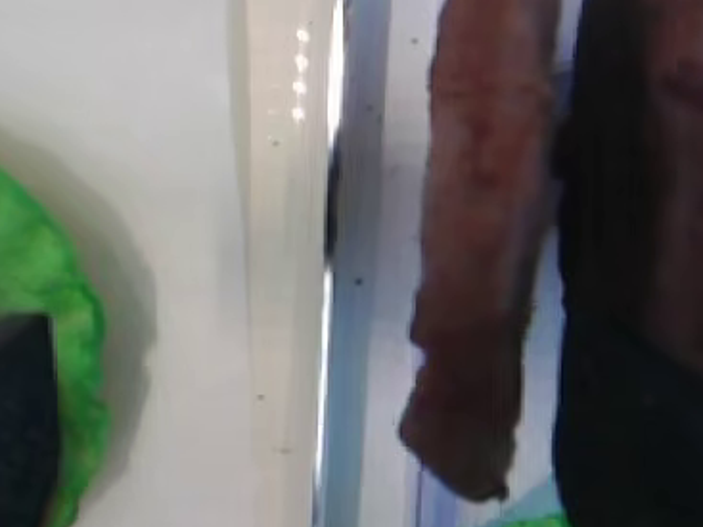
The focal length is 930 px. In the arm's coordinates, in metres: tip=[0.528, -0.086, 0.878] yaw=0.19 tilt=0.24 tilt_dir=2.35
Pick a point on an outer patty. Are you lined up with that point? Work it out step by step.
Outer patty: at (696, 96)
Spot straight below the gripper: (356, 222)
Error right in the image ≈ 0.046 m
Error up in the image ≈ 0.037 m
Image right, in the arm's axes = (cos(yaw), sin(yaw)) = (cos(0.19), sin(0.19)) = (0.982, 0.189)
Image up, in the arm's axes = (-sin(yaw), cos(yaw)) = (-0.189, 0.982)
Move = error right × image right + error up × image up = 0.046 × (0.982, 0.189) + 0.037 × (-0.189, 0.982) = (0.038, 0.045) m
Target = tip + move = (0.528, -0.086) + (0.038, 0.045) = (0.566, -0.041) m
Distance to move = √(0.038² + 0.045²) = 0.059 m
Lined up (within 0.02 m)? 0.059 ≥ 0.02, so no
